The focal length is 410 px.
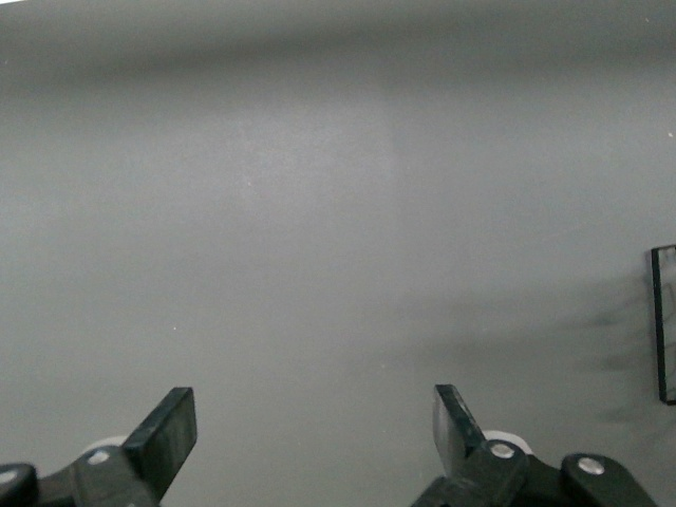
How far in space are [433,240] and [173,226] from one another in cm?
38.5

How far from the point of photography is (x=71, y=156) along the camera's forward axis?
24.18 inches

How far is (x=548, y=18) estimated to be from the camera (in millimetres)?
537

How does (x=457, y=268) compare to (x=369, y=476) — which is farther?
(x=369, y=476)

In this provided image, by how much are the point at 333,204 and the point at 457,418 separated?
0.49 meters

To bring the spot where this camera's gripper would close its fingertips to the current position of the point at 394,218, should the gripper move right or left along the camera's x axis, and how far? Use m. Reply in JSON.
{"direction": "right", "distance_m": 0.086}

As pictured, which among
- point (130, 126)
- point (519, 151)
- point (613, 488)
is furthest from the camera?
point (130, 126)

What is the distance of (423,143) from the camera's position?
1.870ft

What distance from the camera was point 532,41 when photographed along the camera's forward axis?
21.36 inches

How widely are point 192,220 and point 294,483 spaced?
1.445ft

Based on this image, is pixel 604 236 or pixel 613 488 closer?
pixel 613 488

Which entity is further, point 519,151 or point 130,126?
point 130,126

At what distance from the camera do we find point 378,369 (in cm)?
61.2

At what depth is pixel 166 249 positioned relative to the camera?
2.031 feet

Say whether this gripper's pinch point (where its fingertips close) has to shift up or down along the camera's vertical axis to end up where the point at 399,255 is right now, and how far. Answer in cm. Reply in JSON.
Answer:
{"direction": "up", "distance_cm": 6.7}

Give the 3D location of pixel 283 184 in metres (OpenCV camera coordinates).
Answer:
(-0.083, -0.107, 0.593)

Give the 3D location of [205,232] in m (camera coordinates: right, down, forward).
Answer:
(-0.203, -0.038, 0.611)

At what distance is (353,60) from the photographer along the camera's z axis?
0.56 metres

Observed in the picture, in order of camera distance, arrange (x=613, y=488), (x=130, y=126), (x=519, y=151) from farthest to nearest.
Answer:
(x=130, y=126), (x=519, y=151), (x=613, y=488)

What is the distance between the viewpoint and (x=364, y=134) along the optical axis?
575mm

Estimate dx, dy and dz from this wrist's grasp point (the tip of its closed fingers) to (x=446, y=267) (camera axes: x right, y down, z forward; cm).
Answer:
(16.1, -4.8, 42.3)

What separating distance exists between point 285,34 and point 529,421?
66.1 centimetres

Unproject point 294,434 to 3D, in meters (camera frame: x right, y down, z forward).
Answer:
(-0.073, 0.275, 0.636)

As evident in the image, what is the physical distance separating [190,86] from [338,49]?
21.9cm

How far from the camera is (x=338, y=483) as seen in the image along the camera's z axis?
2.095 ft

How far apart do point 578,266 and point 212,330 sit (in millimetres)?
543

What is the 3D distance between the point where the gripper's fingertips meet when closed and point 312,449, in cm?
52.8
